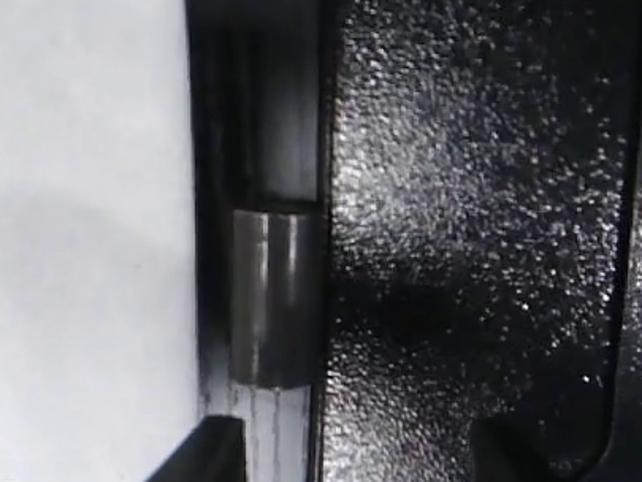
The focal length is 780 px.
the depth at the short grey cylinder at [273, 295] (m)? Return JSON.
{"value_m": 0.147}
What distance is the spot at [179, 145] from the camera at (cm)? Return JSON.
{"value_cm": 14.6}
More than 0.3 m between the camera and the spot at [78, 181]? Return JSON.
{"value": false}
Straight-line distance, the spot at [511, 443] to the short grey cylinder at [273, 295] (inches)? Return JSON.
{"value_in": 2.2}
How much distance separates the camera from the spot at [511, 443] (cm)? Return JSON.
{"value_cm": 10.5}
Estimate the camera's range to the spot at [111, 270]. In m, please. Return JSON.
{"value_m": 0.147}
